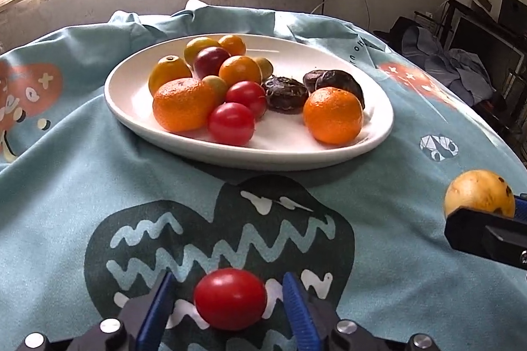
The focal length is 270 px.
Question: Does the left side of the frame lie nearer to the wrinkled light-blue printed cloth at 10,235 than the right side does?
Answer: yes

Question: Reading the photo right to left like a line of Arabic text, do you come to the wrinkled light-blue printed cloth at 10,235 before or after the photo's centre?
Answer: after

